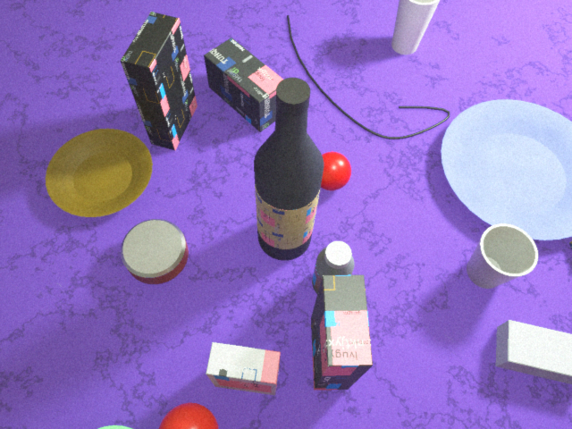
Input: Distance of the bottle located at [332, 263] from the lens?
Output: around 21.9 in
Input: the depth at the spot at [49, 94]?
Output: around 31.1 in
Input: Depth to the cup located at [503, 255], please.
Output: around 25.8 in
